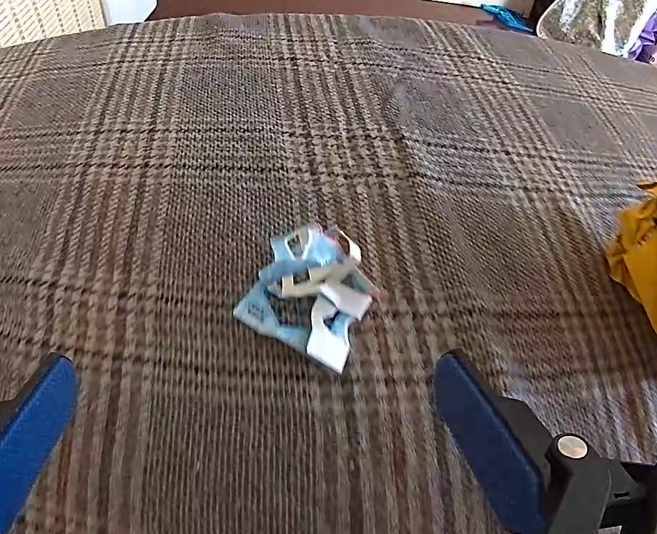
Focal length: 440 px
Question: In this image, is the crumpled blue-and-white paper scrap at (309, 299) over 15 in away from the camera? (yes/no)
Answer: no

Question: For this image, determine the depth of the spot at (388, 294).
Answer: Relative to the camera, the spot at (388, 294) sits at a depth of 7.1 in.

Question: So how far away from us is the plaid cloth at (186, 172) in this picture?
Answer: The camera sees the plaid cloth at (186, 172) at a depth of 8.1 in.

Question: How far away from the viewer does the spot at (40, 299) sit?
Answer: The camera is separated from the spot at (40, 299) by 6.3 in.

Question: Tell me how far it is between the crumpled blue-and-white paper scrap at (309, 299) and the spot at (388, 294).
Answer: The 3D distance between the crumpled blue-and-white paper scrap at (309, 299) and the spot at (388, 294) comes to 1.5 in.

